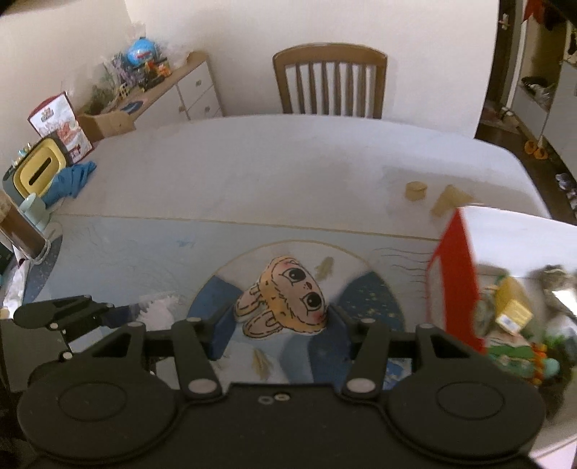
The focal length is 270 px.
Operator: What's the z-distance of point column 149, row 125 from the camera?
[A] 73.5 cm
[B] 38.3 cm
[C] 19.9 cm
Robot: A
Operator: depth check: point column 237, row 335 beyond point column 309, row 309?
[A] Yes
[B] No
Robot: A
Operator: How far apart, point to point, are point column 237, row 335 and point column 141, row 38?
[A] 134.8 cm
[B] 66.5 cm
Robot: A
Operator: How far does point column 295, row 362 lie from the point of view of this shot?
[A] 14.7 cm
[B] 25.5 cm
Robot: B
